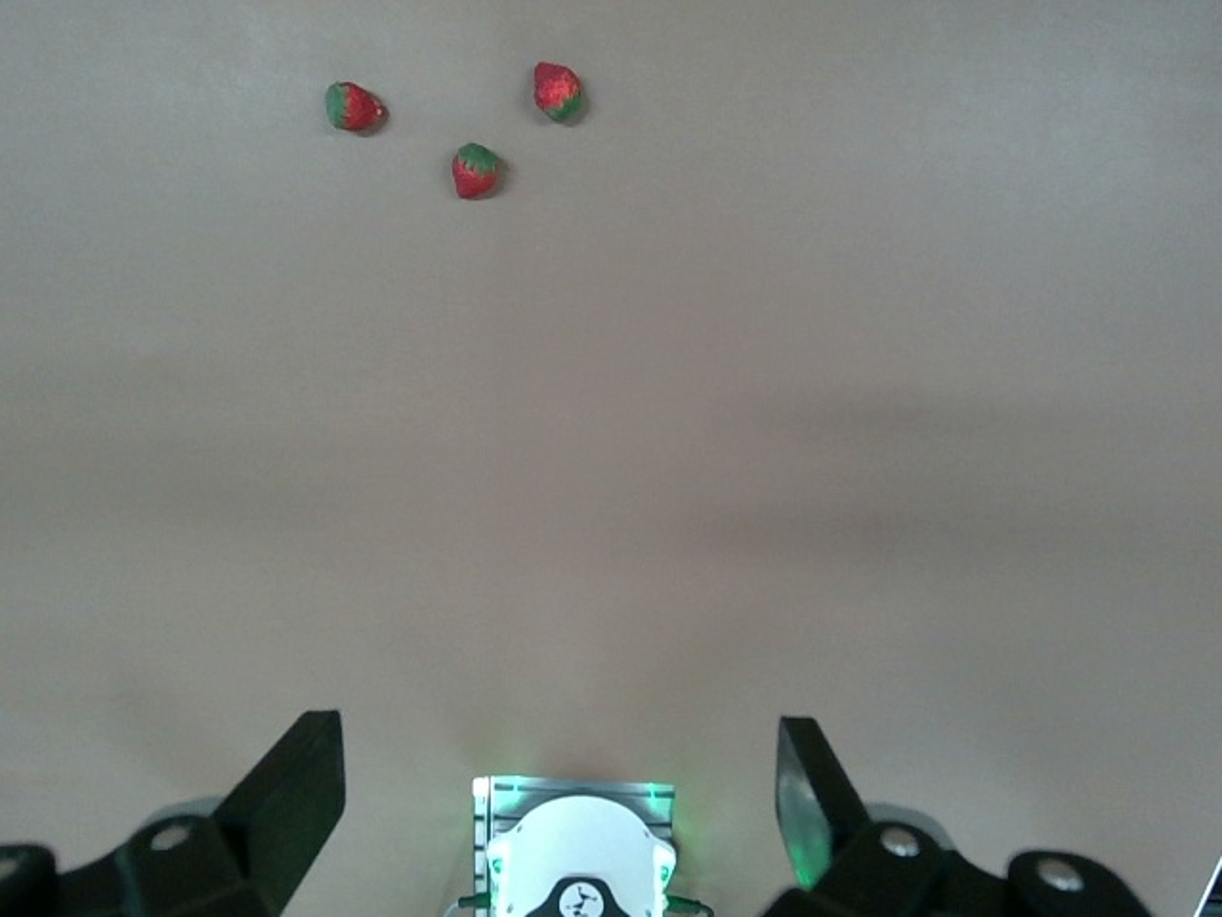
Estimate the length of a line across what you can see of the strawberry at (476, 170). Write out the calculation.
Actual span ~ 3.5 cm
Edges: (476, 144), (476, 195)
Span in pixels = 195 - 144 = 51 px
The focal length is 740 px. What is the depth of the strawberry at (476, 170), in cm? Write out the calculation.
Depth = focal length * actual span / span in pixels = 740 * 3.5 / 51 = 50.8 cm
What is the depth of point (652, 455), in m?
0.608
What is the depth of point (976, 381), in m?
0.589
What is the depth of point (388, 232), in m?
0.547
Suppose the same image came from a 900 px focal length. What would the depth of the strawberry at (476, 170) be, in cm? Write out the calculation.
Depth = focal length * actual span / span in pixels = 900 * 3.5 / 51 = 61.8 cm
